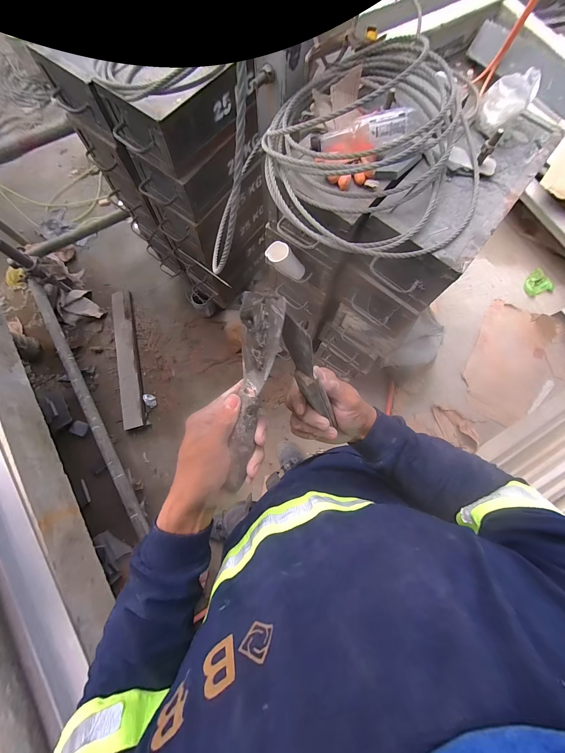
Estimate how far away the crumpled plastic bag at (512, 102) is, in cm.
53.8
